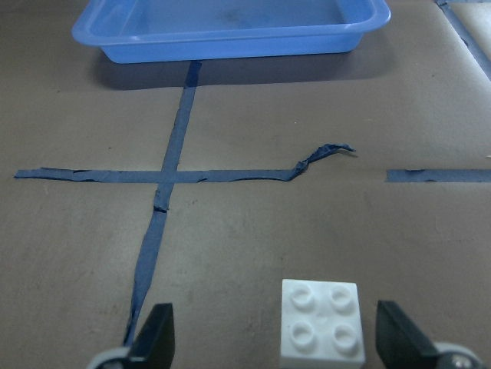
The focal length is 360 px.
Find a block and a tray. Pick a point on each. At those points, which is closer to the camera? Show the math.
Block: pixel (321, 322), depth ≈ 14.3 cm
Tray: pixel (270, 31), depth ≈ 27.2 cm
Comparison: 14.3 < 27.2
Closer to the camera: block
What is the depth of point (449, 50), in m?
0.31
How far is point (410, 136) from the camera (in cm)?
23.9
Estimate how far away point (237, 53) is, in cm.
29.7
